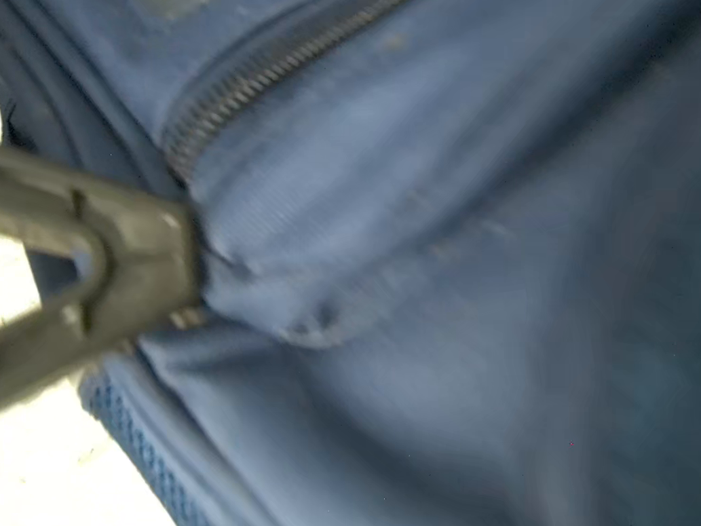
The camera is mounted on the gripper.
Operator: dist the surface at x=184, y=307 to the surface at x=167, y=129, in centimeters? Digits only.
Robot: 2.6
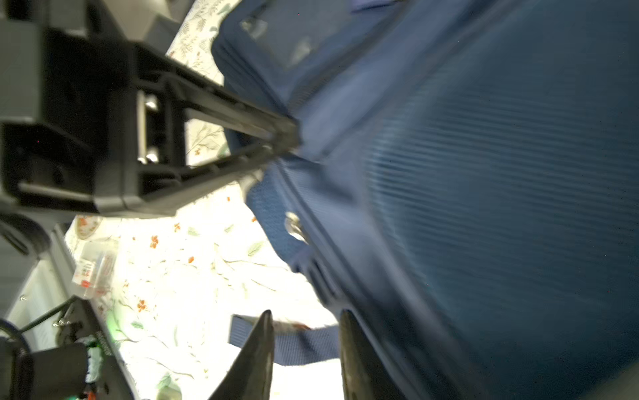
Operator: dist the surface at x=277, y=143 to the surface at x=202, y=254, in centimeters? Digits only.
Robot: 21.6
